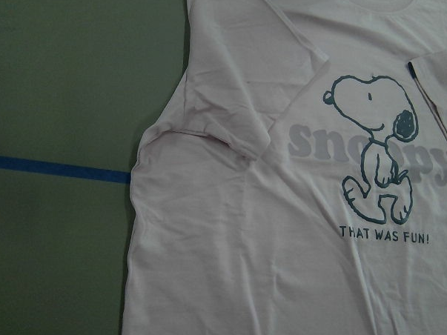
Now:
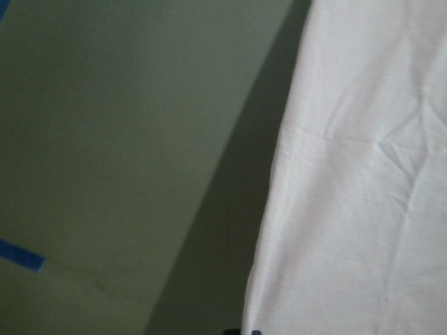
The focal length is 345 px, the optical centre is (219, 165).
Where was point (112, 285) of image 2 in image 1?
out of view
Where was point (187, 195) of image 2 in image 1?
out of view
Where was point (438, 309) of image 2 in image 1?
out of view
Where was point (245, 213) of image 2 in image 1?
out of view
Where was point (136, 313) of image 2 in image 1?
out of view
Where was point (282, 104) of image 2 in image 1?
out of view
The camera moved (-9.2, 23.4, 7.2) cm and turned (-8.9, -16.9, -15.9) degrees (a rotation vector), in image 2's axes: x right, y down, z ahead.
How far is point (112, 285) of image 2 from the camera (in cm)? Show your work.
Match in image 1: out of view, so can't triangulate
Estimated depth ~ 21.2 cm
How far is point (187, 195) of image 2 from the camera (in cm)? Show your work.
Match in image 1: out of view, so can't triangulate
Estimated depth ~ 21.5 cm
